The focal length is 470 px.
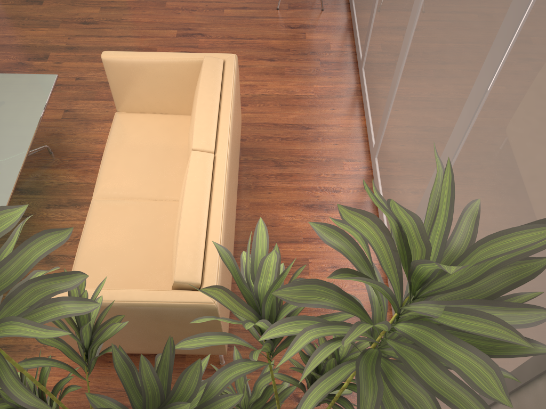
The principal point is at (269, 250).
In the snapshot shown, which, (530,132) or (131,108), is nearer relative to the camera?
(530,132)

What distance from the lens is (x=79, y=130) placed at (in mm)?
3726

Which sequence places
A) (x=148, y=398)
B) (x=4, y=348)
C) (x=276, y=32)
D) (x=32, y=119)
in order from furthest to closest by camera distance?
1. (x=276, y=32)
2. (x=32, y=119)
3. (x=4, y=348)
4. (x=148, y=398)

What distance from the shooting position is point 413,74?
2570 millimetres

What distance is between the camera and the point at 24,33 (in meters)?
4.39

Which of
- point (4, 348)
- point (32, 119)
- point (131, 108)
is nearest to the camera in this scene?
point (4, 348)

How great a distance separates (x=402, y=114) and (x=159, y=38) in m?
2.69

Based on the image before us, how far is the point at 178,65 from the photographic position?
299 cm

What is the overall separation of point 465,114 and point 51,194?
2800 millimetres

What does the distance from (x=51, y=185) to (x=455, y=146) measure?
2.78m

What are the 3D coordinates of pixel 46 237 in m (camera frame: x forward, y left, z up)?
(1.20, 0.57, 0.03)

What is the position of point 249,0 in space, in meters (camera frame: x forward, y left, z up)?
(4.73, 0.20, 2.51)

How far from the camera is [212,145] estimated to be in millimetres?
2539

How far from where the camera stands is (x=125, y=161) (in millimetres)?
2991

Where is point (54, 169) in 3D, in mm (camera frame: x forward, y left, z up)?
(3507, 1601, 601)

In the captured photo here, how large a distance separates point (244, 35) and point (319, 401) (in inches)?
161

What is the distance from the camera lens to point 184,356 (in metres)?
2.76

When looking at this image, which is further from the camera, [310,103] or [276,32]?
[276,32]

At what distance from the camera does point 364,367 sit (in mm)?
1100

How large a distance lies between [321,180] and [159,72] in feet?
4.40

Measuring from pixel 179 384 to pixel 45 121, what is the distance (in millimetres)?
3337

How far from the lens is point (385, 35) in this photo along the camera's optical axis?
10.5ft

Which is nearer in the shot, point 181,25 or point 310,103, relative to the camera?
point 310,103
